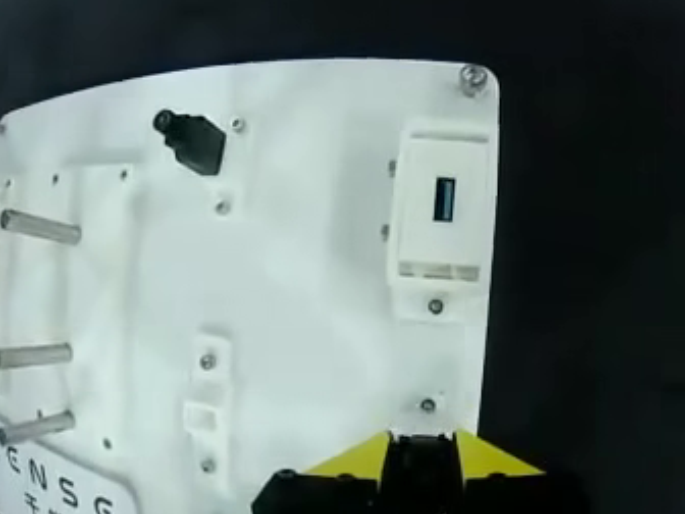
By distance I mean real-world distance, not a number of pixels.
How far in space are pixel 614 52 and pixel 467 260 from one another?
11.2cm

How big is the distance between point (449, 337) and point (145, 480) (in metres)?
0.137

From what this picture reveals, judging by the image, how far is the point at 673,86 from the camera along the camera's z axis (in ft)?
0.407

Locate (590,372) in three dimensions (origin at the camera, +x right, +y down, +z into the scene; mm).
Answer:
(80, 38, 120)

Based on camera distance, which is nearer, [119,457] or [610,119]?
[610,119]

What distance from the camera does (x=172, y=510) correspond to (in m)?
0.145

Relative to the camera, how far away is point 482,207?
11.1cm

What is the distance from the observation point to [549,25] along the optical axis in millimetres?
139

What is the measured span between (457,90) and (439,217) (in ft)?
0.179

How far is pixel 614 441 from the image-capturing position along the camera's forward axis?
0.115 meters

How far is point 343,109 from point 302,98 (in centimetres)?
1.7

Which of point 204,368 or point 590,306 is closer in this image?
point 590,306

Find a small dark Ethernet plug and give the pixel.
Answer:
(416, 488)

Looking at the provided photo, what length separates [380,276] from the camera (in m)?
0.136

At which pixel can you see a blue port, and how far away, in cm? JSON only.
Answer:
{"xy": [441, 215], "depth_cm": 11.3}

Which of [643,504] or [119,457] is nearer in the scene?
[643,504]

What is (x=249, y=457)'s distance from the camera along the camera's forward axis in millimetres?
139

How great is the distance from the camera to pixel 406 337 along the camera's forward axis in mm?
131

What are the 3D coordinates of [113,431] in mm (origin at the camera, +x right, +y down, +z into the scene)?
(-101, 69, 153)
